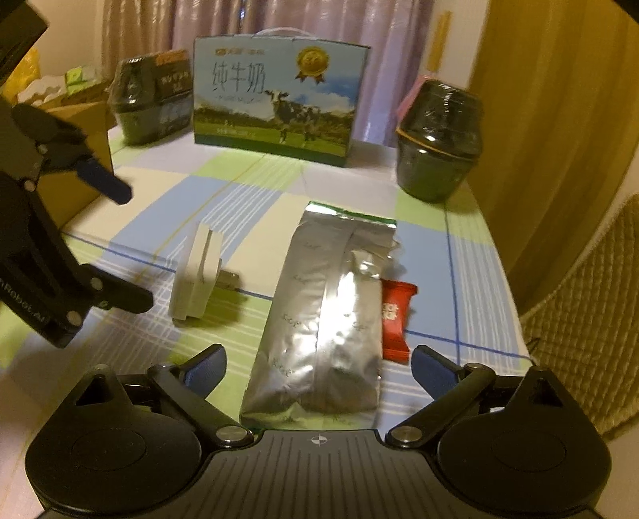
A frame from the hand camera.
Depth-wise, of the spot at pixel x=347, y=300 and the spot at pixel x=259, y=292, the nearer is the spot at pixel x=347, y=300.
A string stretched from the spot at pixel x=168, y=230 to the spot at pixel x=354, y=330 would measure 23 cm.
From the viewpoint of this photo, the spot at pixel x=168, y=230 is 29 cm away.
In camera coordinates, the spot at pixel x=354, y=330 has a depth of 18 cm.
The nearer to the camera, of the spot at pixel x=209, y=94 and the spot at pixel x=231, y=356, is the spot at pixel x=231, y=356.
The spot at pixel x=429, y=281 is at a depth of 29 cm.
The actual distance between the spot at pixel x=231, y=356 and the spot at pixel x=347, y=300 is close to 9 cm.
